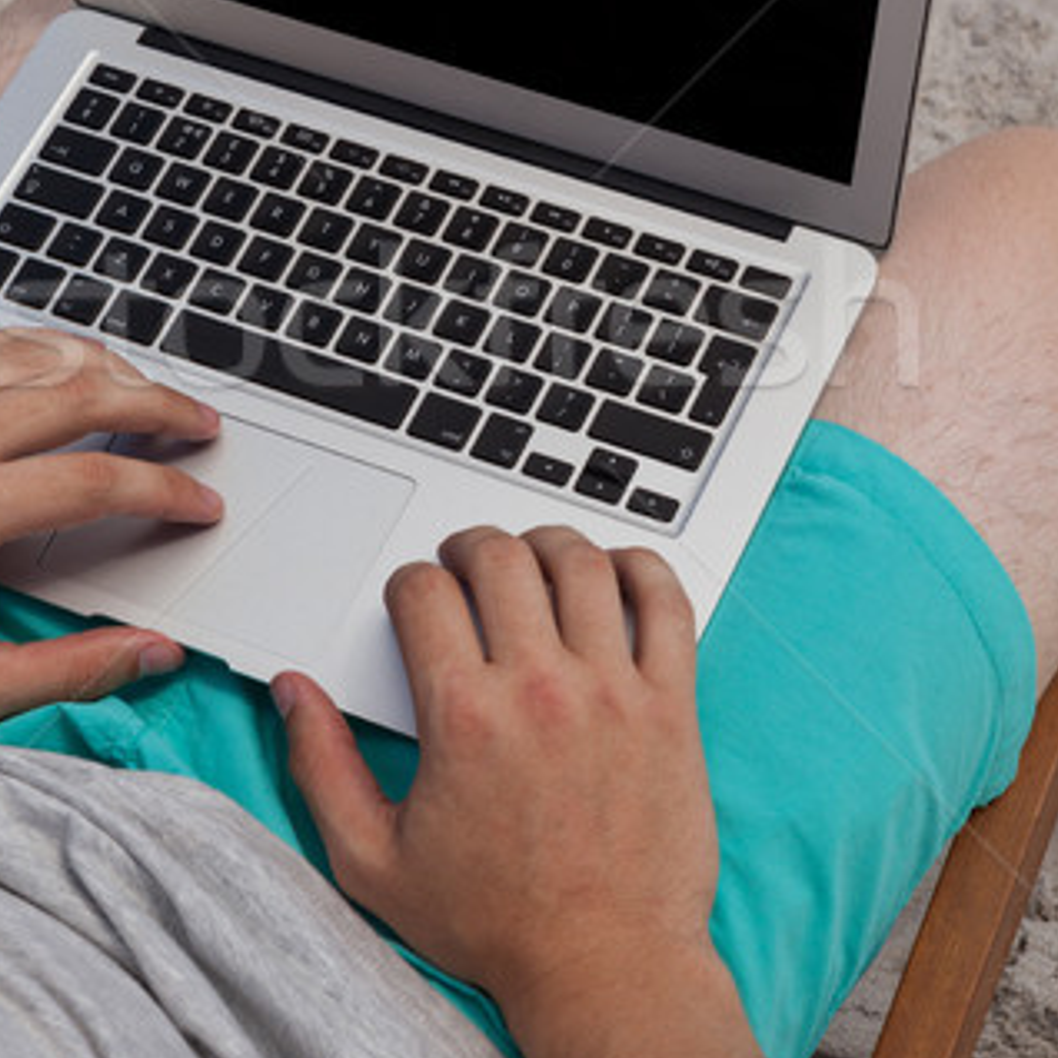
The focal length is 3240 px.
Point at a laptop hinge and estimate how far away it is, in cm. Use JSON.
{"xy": [470, 134], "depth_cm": 122.0}
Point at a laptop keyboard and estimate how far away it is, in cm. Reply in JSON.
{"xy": [387, 291], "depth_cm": 117.9}
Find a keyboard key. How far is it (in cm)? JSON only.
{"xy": [291, 367], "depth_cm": 116.4}
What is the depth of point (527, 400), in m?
1.151
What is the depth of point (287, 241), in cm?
119.3
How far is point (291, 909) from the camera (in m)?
1.013
